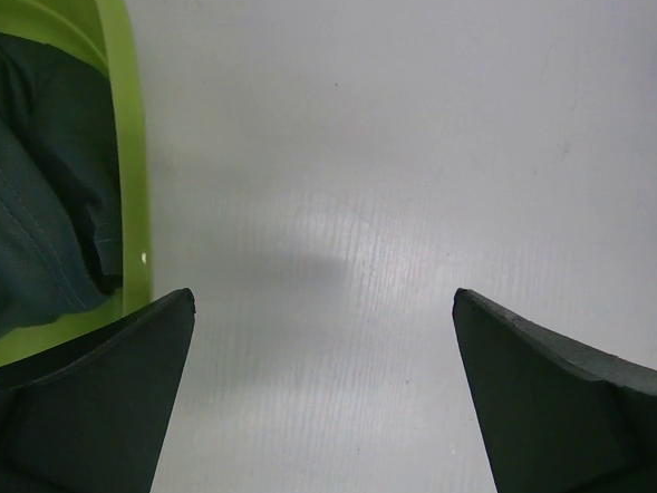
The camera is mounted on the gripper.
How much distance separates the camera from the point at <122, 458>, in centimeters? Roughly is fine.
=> 10 centimeters.
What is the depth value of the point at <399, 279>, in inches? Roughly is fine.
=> 9 inches.
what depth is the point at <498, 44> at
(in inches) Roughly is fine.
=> 9 inches.
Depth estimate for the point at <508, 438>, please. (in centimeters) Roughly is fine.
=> 10 centimeters.
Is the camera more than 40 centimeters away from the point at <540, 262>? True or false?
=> False.
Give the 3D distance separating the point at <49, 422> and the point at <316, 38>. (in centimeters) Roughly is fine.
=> 21 centimeters.
